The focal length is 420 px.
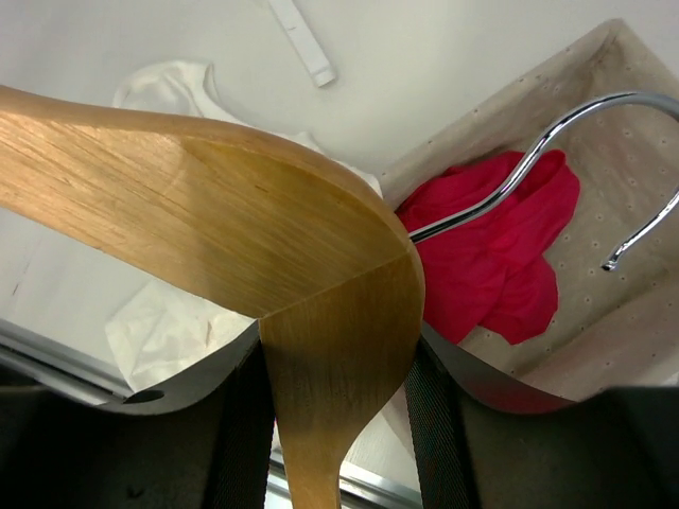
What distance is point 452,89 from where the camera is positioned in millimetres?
541

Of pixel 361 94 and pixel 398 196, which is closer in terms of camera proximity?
pixel 398 196

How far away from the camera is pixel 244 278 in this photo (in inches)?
3.70

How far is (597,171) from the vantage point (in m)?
0.472

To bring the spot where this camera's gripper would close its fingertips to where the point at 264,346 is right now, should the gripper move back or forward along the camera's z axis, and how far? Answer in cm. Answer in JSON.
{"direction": "back", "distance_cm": 4.3}

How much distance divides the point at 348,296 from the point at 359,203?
0.024m

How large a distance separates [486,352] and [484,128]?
25.3 cm

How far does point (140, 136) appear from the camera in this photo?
7.7 cm

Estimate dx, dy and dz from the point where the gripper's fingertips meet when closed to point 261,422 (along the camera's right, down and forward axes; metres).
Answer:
(-0.019, 0.022, -0.044)

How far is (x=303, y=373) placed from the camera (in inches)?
4.38

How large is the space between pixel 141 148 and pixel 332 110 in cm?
50.6

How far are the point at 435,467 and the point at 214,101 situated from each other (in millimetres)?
572

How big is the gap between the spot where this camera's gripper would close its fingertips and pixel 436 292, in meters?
0.296

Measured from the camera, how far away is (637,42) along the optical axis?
34.2cm

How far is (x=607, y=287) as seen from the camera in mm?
476

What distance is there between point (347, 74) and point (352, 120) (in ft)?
0.221

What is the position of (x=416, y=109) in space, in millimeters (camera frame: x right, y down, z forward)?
(95, -195, 541)

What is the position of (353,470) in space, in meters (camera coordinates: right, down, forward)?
(0.012, 0.247, 0.483)

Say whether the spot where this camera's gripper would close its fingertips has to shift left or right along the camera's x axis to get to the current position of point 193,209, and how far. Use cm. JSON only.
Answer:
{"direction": "left", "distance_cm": 2.9}

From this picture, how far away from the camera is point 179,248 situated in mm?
89

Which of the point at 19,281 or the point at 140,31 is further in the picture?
the point at 140,31

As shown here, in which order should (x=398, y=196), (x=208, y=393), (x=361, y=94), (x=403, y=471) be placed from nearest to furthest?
(x=208, y=393), (x=398, y=196), (x=403, y=471), (x=361, y=94)

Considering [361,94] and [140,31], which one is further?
[140,31]

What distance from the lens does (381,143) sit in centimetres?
53.8

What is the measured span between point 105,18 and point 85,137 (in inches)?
27.79

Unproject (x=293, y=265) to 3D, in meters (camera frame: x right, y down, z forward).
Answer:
(-0.011, 0.001, 0.093)

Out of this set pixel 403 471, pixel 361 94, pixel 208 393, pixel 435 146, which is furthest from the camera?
pixel 361 94
